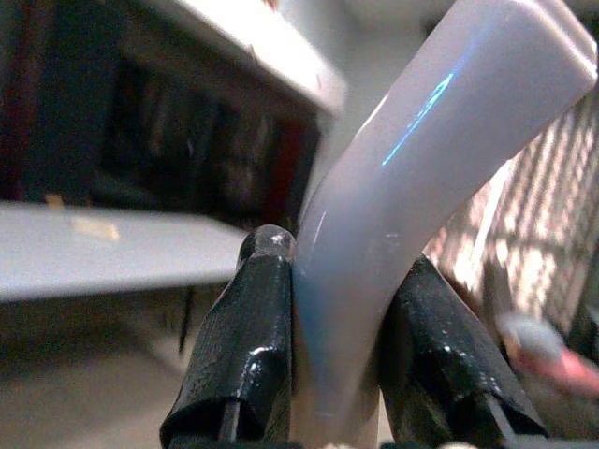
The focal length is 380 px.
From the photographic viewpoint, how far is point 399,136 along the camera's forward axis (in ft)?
0.205

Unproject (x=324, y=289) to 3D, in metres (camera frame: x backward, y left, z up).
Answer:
(-0.068, -0.005, -0.012)

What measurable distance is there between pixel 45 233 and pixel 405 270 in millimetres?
1020

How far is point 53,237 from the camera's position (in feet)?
2.884

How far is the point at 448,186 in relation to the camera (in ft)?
0.206

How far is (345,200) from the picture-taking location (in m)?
0.065

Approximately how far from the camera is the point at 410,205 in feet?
0.206

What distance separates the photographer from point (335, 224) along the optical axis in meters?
0.066

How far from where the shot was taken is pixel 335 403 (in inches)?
2.93

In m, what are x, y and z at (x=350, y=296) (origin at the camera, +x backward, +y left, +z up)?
(-0.067, -0.009, -0.013)

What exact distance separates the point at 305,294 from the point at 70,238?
38.66 inches

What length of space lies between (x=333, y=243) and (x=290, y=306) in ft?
0.047

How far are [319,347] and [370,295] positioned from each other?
0.014 metres

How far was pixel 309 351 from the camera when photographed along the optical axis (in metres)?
0.072

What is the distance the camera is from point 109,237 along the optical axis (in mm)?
936

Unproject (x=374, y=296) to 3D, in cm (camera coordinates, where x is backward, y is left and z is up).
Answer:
(-6.7, -1.3, -1.3)

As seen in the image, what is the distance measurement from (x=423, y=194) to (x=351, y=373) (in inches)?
1.42
